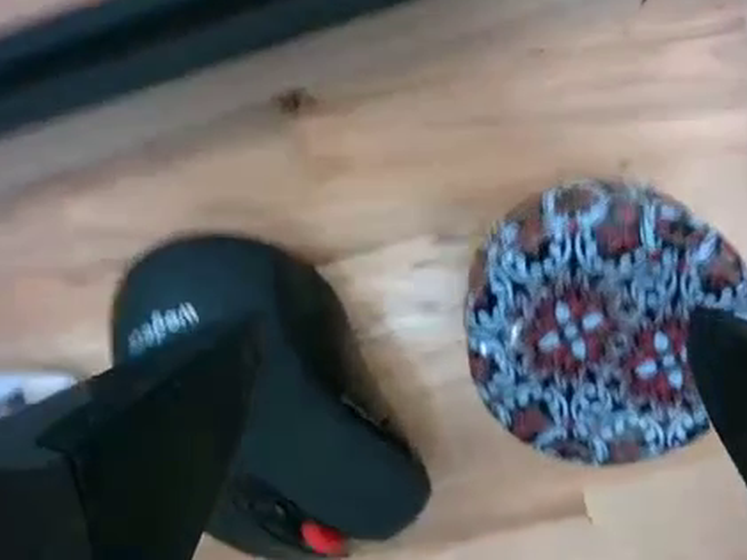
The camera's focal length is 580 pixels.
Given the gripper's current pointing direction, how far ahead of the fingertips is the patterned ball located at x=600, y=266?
0.009 m
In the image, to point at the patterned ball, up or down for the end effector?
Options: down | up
up
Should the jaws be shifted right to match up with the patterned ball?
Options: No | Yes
Yes
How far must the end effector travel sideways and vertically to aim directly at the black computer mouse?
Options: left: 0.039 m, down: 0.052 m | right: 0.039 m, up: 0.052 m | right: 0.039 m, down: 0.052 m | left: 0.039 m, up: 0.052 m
left: 0.039 m, down: 0.052 m
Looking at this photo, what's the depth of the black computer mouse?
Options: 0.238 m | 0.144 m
0.144 m
